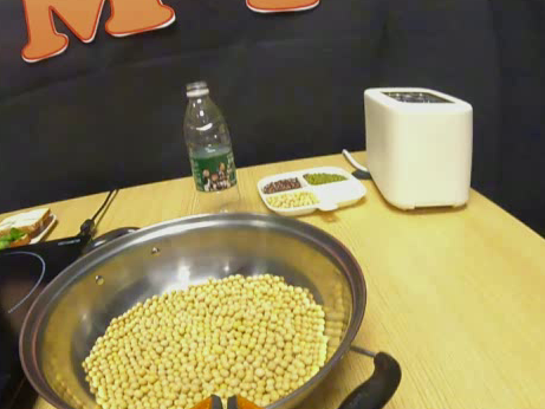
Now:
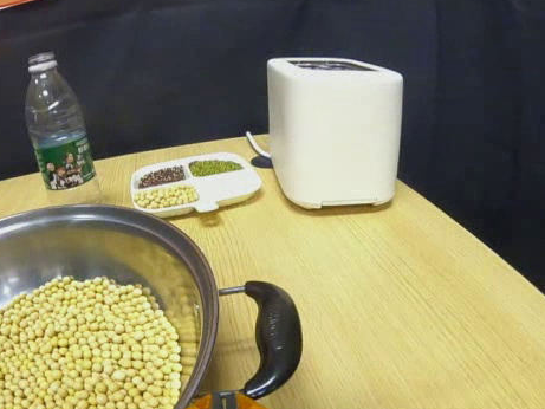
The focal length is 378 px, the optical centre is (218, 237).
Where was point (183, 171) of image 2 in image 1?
[299, 181]
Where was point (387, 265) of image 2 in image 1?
[463, 248]
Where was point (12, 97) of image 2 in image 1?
[138, 114]
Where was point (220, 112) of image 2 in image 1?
[321, 131]
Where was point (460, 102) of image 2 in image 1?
[520, 119]
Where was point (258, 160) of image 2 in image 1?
[357, 173]
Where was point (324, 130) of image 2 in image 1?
[415, 148]
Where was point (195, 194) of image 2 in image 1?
[316, 198]
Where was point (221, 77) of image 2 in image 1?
[320, 101]
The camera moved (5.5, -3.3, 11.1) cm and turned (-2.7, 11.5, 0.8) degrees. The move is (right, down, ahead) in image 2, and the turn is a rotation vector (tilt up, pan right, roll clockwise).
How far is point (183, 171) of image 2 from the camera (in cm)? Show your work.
Match in image 1: (299, 181)
Lens distortion: too large to triangulate
Depth ≈ 47.0 cm
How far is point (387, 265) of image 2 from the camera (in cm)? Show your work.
Match in image 1: (463, 248)
Lens distortion: too large to triangulate
Depth ≈ 28.6 cm
